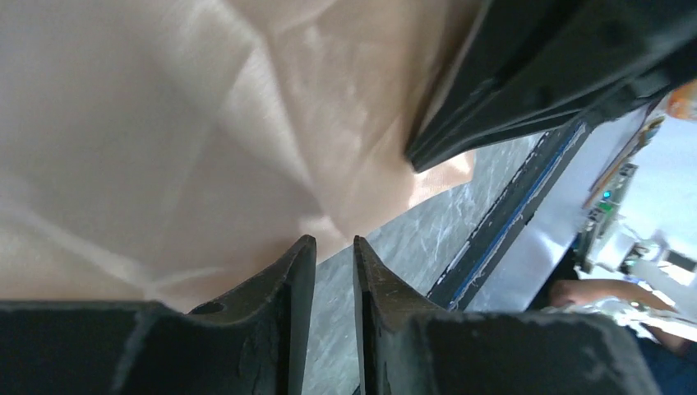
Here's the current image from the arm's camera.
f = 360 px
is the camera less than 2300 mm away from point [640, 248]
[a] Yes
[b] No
a
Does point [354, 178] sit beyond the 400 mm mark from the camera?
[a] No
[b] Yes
a
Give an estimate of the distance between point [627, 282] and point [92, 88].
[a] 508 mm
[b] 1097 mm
b
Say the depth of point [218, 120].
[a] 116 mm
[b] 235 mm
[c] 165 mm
a
